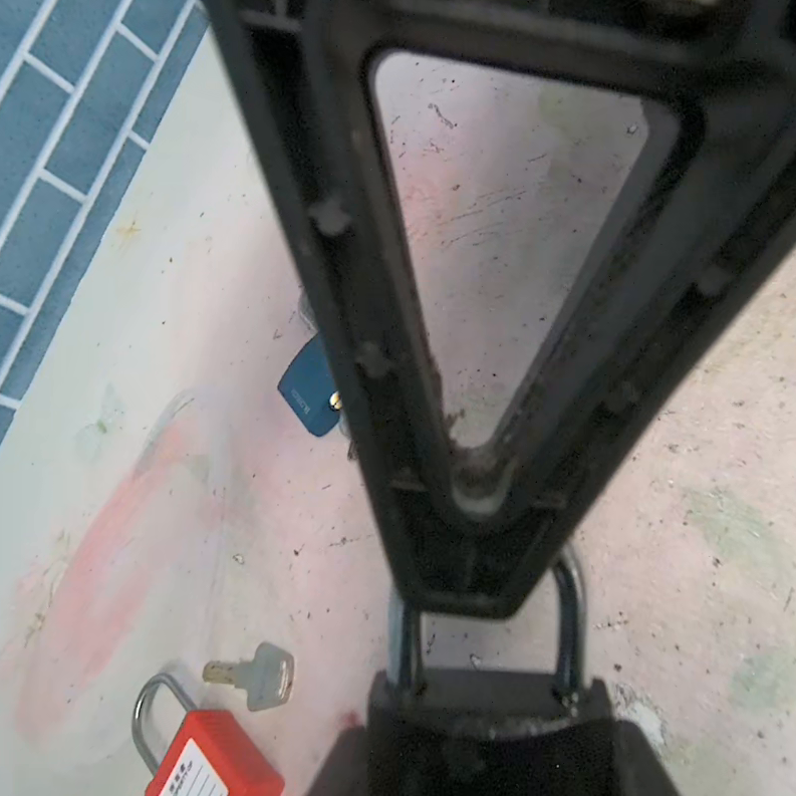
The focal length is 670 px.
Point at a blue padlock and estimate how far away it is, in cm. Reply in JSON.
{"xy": [306, 387], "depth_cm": 31.0}
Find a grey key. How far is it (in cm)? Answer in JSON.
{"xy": [260, 676], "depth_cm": 28.0}
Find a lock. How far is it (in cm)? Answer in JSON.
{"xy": [213, 793], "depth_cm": 24.7}
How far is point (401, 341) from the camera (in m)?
0.067
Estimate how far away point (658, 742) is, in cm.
19.6
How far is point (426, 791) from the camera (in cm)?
8.5
